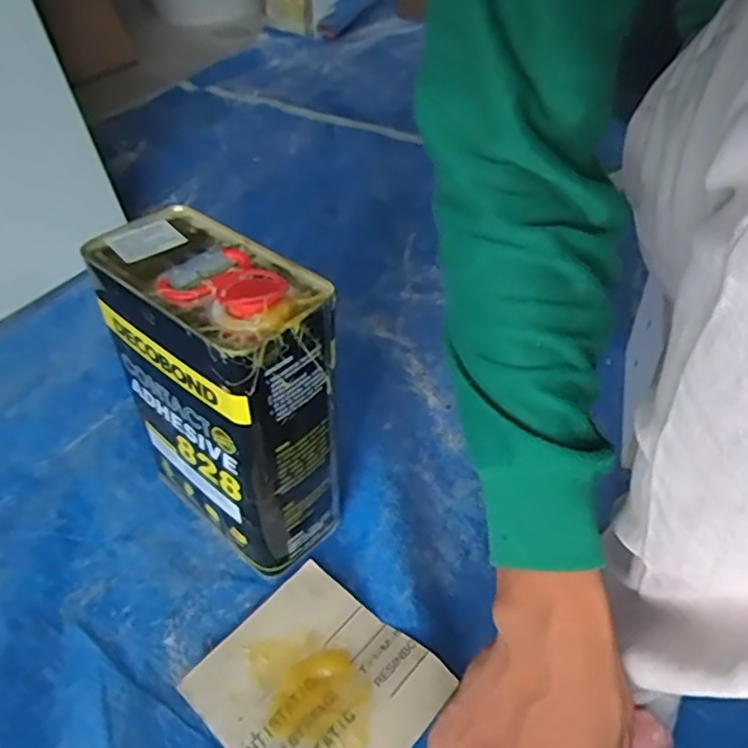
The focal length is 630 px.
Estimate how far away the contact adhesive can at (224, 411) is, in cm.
48.0
